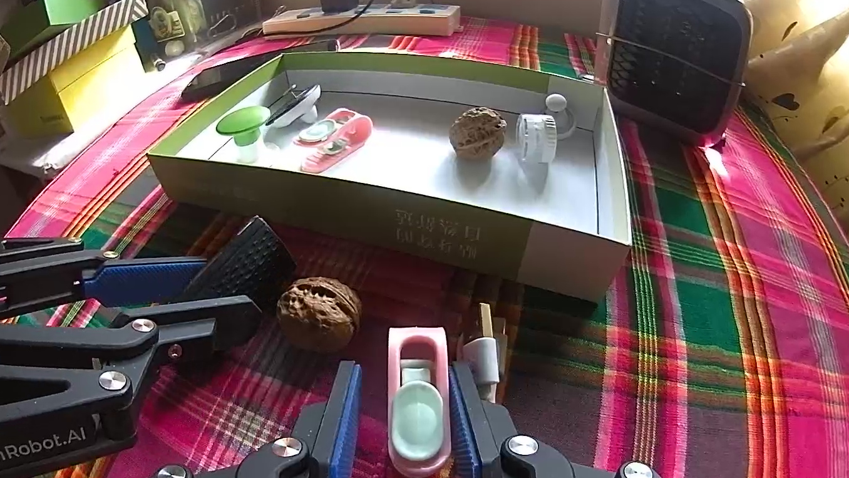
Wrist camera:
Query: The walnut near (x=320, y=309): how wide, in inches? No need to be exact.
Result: 1
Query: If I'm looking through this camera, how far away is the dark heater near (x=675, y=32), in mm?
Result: 171
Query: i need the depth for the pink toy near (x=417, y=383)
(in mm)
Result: 104
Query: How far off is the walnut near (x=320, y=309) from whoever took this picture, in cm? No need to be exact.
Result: 12
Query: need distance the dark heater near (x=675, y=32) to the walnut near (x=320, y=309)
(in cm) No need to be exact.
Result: 28
